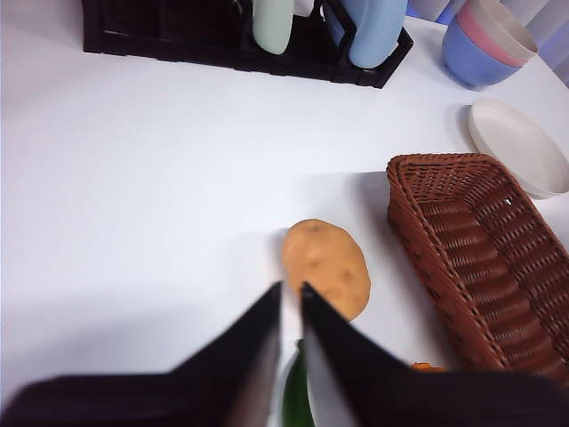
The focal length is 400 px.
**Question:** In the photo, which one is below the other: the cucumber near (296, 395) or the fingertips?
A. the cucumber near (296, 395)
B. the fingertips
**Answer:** A

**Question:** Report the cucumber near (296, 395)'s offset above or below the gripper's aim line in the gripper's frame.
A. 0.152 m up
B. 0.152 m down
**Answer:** B

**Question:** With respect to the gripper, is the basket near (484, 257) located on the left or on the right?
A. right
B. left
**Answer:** A

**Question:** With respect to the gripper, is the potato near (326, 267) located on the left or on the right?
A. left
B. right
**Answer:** B

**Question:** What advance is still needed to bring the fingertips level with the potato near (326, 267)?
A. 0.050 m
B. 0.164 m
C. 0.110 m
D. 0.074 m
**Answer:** B

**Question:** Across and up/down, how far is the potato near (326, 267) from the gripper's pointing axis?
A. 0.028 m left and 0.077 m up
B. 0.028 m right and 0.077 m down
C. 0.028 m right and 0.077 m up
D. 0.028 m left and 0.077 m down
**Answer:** B

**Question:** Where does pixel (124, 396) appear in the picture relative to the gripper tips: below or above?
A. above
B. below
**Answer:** B

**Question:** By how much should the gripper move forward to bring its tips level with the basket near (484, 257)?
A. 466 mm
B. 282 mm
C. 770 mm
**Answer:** B

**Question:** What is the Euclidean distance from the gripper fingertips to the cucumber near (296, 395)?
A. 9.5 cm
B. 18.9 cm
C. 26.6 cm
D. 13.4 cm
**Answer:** B

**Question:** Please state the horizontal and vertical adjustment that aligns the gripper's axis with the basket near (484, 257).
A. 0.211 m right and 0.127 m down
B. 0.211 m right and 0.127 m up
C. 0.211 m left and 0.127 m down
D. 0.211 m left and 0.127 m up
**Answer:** A

